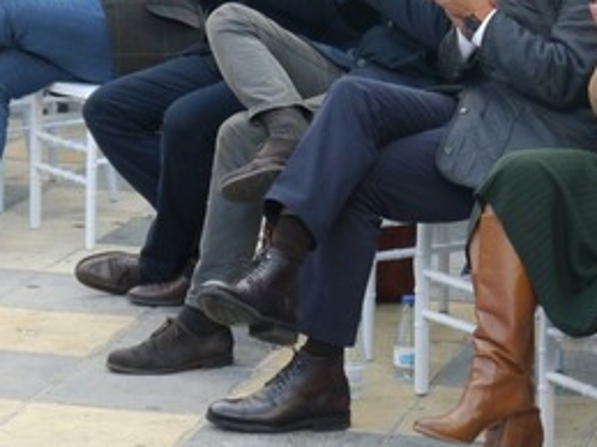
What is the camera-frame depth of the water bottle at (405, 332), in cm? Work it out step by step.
Edge pixels: (405, 295), (405, 378)
Real size parallel to the image plane: about 23.6 cm
Size in pixels = 378 - 295 = 83 px
Focal length: about 2340 px
Distance from the camera = focal length * real size / size in pixels = 2340 * 23.6 / 83 = 665.3 cm
